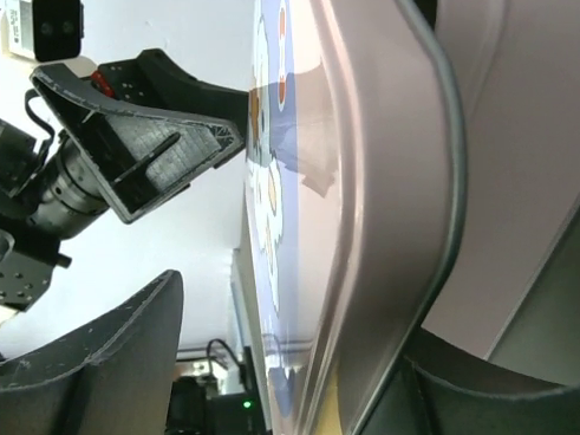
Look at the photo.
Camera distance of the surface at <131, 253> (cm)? The camera is 84.9 cm from the surface at <131, 253>.
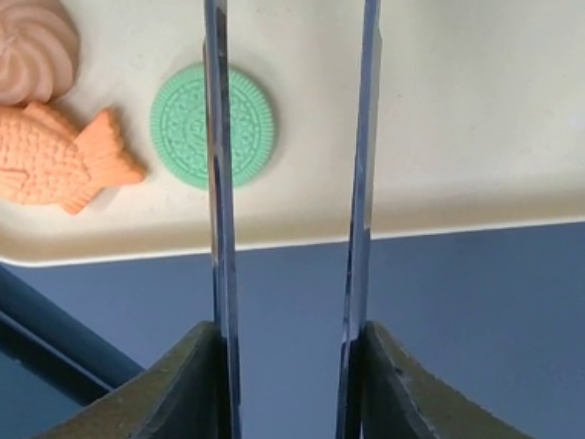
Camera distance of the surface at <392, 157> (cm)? The camera is 21.9 cm from the surface at <392, 157>.
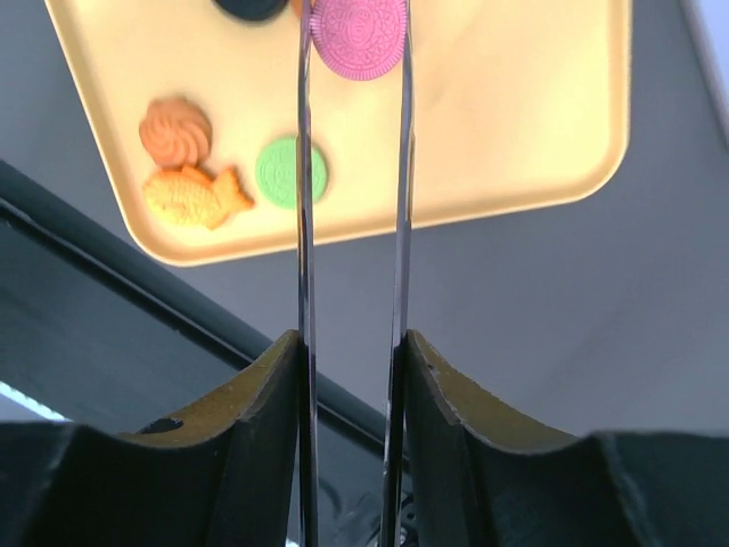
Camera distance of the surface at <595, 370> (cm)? The camera is 32.2 cm from the surface at <595, 370>.
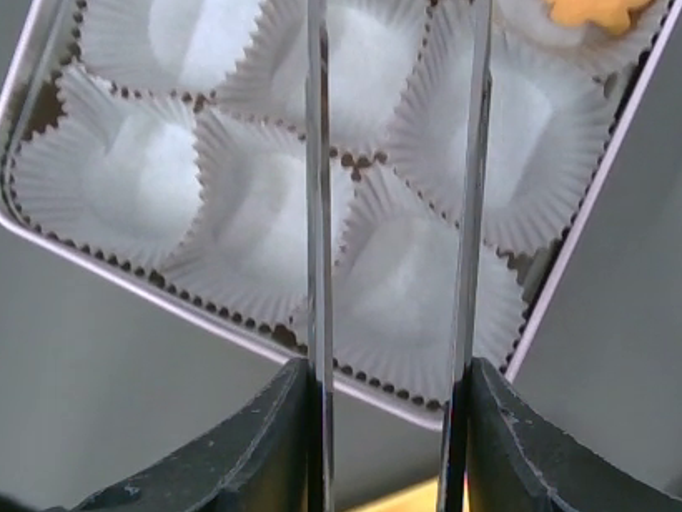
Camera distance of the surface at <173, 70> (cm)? The camera is 25.8 cm from the surface at <173, 70>.
